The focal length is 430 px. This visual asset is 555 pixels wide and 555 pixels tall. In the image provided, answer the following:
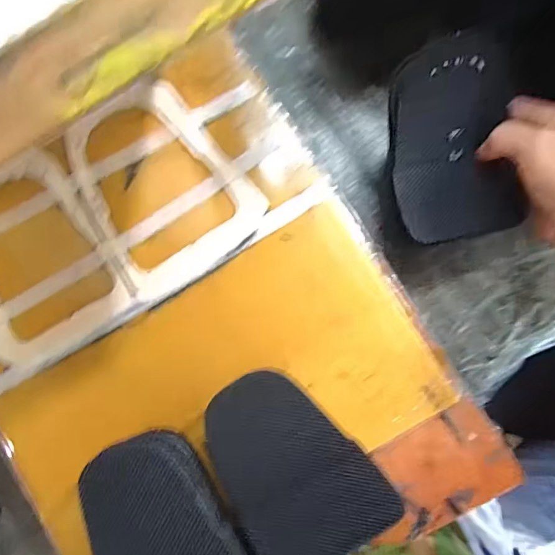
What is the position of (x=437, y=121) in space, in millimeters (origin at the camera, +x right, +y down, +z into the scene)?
(117, -114, 383)

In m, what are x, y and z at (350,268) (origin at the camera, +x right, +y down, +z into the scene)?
(0.057, -0.004, 0.377)

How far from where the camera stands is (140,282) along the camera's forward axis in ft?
1.196

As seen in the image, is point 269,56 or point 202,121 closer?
point 202,121

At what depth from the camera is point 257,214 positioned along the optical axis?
1.261ft

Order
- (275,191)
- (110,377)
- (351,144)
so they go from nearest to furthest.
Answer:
(110,377) < (275,191) < (351,144)

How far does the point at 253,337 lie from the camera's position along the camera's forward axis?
365 millimetres

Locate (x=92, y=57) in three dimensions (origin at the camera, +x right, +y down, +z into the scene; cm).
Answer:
(-6.7, -7.7, 15.8)

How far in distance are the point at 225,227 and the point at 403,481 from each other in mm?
257

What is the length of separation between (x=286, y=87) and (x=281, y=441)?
348 millimetres

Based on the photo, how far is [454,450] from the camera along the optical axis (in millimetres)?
350

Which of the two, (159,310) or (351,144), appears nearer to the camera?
(159,310)

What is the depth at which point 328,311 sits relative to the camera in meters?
0.368

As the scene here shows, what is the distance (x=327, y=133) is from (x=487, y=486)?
0.345m

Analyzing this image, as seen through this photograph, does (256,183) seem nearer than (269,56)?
Yes

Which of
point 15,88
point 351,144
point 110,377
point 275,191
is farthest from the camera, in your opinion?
point 351,144

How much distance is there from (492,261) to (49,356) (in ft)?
1.323

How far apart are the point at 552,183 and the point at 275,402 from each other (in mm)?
241

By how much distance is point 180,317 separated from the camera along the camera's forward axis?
36.2cm

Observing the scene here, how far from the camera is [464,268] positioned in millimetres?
428

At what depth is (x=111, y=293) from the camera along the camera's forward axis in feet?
1.187

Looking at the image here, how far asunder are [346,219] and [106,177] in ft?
0.703

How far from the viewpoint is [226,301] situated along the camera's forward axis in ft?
1.211
